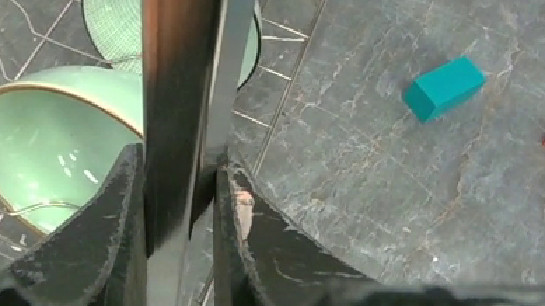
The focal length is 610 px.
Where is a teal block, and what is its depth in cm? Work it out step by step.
Pixel: (450, 83)
Opposite edges: (409, 107), (476, 69)
Size in pixels = sqrt((476 - 409)^2 + (107 - 69)^2) = 77 px
Actual size: about 5.5 cm
Distance from the camera = focal length * actual size / size in pixels = 610 * 5.5 / 77 = 43.6 cm
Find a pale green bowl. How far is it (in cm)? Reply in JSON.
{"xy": [55, 145], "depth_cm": 32.5}
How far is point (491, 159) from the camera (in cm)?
42.4
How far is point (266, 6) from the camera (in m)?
0.484
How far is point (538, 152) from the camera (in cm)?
42.9
